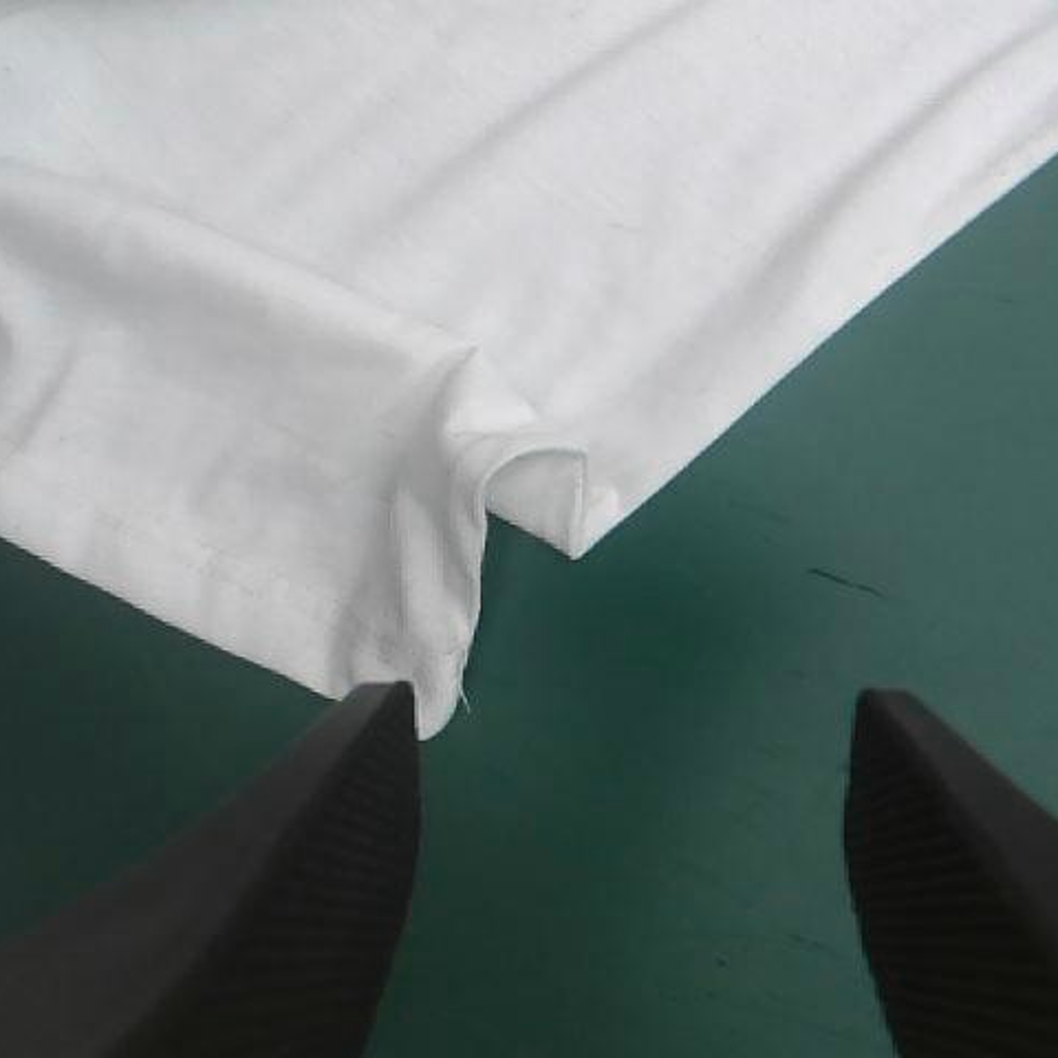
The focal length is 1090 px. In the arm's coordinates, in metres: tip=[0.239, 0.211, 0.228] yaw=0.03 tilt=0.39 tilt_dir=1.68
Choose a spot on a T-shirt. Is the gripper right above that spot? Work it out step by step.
T-shirt: at (360, 221)
Going straight down, the gripper lands at: (642, 626)
Gap right in the image ≈ -0.072 m
Gap up in the image ≈ 0.098 m
Image right, in the arm's axes = (cos(yaw), sin(yaw)) = (cos(0.03), sin(0.03)) = (1.000, 0.030)
Image up, in the arm's axes = (-sin(yaw), cos(yaw)) = (-0.030, 1.000)
Move = gap right × image right + gap up × image up = -0.072 × (1.000, 0.030) + 0.098 × (-0.030, 1.000) = (-0.075, 0.096) m
New position = tip + move = (0.239, 0.211) + (-0.075, 0.096) = (0.164, 0.307) m
Length of the move = √((-0.075)² + 0.096²) = 0.122 m
Lined up (within 0.02 m)? 0.122 ≥ 0.02, so no
